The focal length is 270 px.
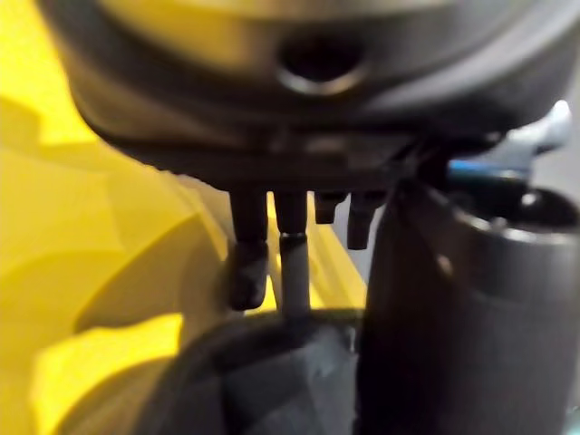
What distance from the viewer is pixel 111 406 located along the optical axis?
0.072m

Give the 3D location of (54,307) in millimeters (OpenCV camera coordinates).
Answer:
(-66, 20, 72)

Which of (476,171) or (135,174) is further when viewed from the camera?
(135,174)

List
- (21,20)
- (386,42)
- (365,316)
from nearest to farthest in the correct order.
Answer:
1. (386,42)
2. (365,316)
3. (21,20)

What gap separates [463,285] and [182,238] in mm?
98

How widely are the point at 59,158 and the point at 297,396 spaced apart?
0.347 feet

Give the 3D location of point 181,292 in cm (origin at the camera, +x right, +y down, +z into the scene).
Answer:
(-4.4, 2.2, 9.9)

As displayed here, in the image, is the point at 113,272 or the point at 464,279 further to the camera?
the point at 113,272

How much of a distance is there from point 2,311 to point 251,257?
72 mm

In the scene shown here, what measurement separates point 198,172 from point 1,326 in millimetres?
60

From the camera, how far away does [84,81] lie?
0.157ft

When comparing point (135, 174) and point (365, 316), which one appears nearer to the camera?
point (365, 316)

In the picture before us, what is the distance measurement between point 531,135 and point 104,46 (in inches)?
3.52

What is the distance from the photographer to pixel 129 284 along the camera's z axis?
87 mm

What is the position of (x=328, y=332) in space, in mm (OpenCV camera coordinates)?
(8, 29, 80)

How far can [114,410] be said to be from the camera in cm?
7.2

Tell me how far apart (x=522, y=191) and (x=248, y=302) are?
0.093 meters

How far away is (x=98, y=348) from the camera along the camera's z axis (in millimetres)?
75

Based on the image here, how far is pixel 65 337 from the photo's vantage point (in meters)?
0.071

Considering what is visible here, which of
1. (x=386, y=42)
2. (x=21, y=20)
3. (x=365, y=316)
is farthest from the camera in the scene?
(x=21, y=20)

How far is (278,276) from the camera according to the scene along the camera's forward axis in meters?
0.137

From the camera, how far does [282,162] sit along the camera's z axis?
61 millimetres

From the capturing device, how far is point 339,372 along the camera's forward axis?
3.16 inches
